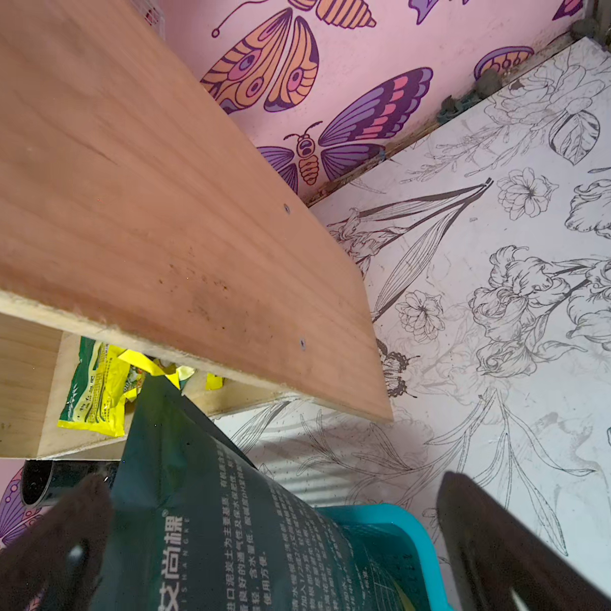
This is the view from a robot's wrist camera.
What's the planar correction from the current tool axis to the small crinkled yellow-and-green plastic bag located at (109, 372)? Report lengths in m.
In the gripper frame, pointing the fingers straight at the small crinkled yellow-and-green plastic bag located at (109, 372) calls for a shift of 0.160 meters to the left and 0.115 meters down.
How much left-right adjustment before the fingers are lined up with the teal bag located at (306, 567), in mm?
About 16 millimeters to the right.
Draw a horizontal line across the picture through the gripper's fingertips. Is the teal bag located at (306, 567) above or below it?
The teal bag located at (306, 567) appears below the gripper's fingertips in the picture.
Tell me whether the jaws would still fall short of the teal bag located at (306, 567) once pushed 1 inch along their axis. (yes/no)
Yes
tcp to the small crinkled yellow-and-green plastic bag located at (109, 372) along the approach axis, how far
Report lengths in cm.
The small crinkled yellow-and-green plastic bag located at (109, 372) is 19.9 centimeters ahead.
